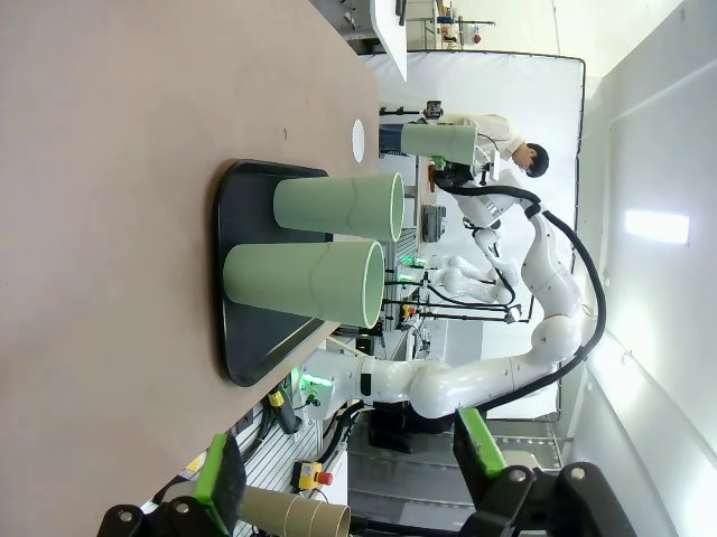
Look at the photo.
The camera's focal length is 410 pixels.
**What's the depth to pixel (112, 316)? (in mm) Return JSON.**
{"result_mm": 259}

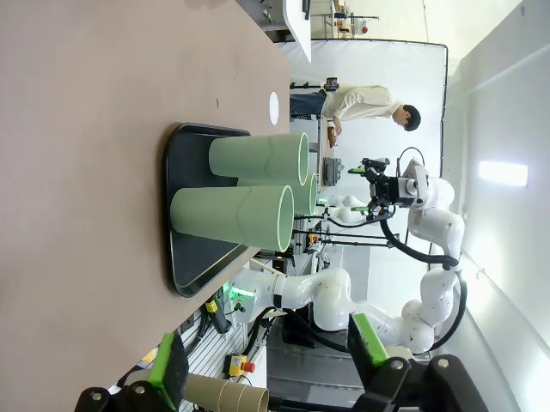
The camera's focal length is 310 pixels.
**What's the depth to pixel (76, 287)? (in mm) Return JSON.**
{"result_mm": 246}

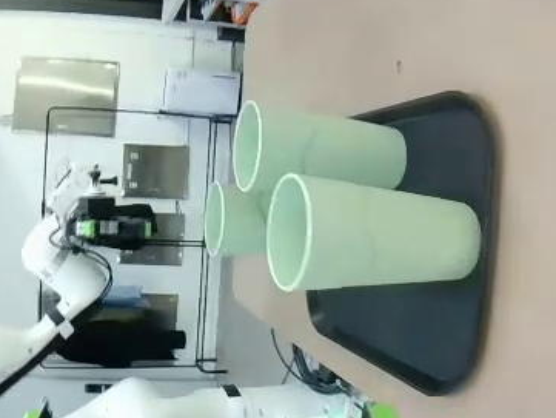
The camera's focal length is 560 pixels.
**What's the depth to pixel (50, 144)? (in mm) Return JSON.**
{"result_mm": 3986}

